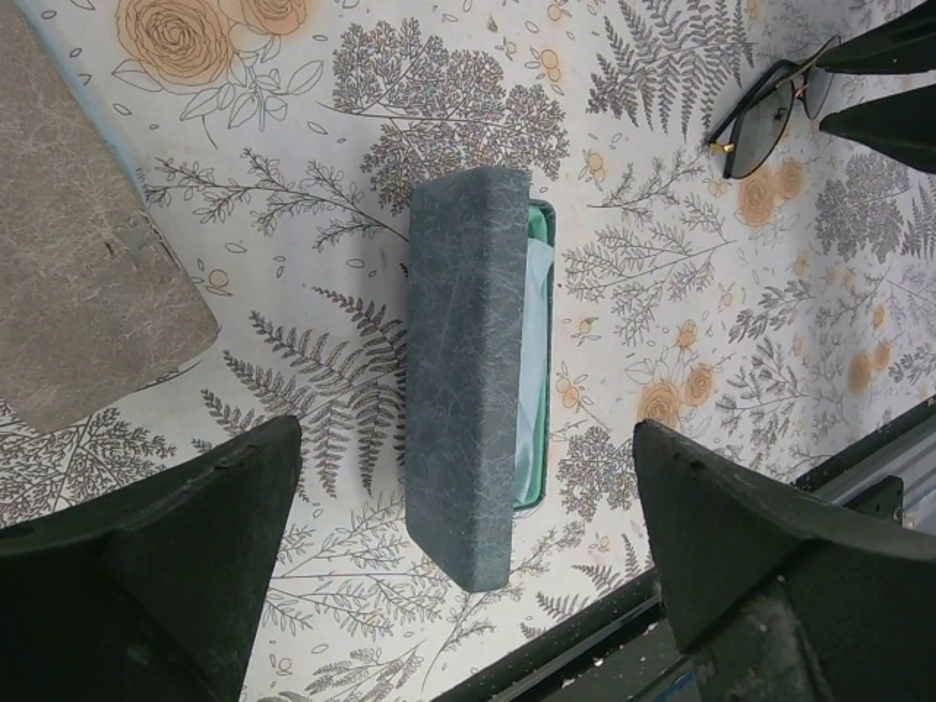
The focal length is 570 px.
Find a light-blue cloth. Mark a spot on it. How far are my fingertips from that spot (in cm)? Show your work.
Where the fingertips would meet: at (462, 430), depth: about 14.9 cm
Light-blue cloth: at (534, 347), depth: about 28.7 cm
Forward = object depth - fingertip depth = 28.7 - 14.9 = 13.8 cm
Right of the fingertips: about 3.4 cm
Down from the fingertips: about -2.4 cm
Distance = sqrt(forward^2 + right^2 + down^2) = sqrt(13.8^2 + 3.4^2 + (-2.4)^2) = 14.4 cm
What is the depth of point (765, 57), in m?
0.390
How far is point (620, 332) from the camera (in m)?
0.349
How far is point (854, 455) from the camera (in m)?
0.529
